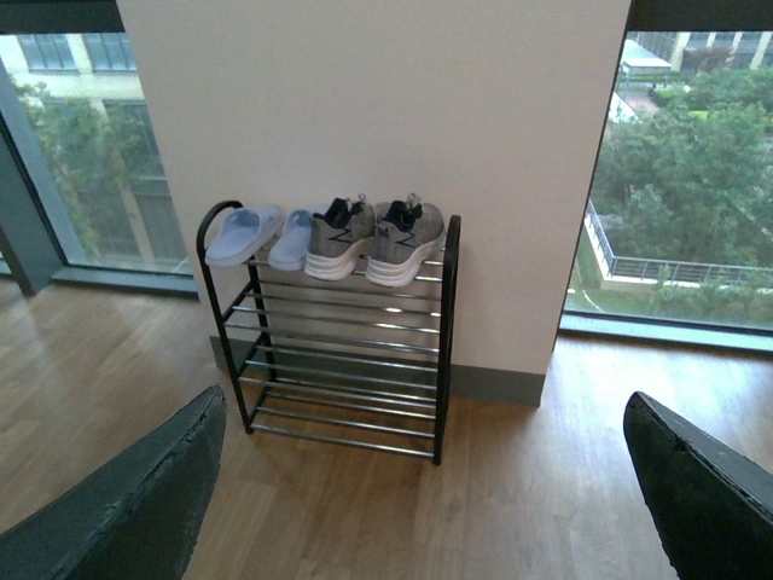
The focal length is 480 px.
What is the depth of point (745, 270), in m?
1.285
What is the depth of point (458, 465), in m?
1.073
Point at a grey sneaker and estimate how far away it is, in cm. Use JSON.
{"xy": [408, 232], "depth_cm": 84.6}
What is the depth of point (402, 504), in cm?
99.9
